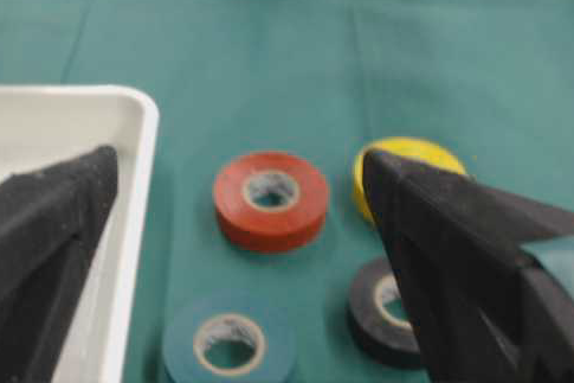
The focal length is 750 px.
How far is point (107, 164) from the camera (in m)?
0.141
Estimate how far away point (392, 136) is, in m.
0.553
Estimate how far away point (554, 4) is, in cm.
69.7
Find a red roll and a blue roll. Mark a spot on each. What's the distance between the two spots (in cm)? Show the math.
Red roll: pixel (269, 195), depth ≈ 50.5 cm
Blue roll: pixel (227, 317), depth ≈ 41.1 cm
Offset across the image ≈ 6.4 cm
Depth offset = 50.5 - 41.1 = 9.4 cm
Distance = √(offset across the image² + depth offset²) = √(6.4² + 9.4²) = 11.4 cm
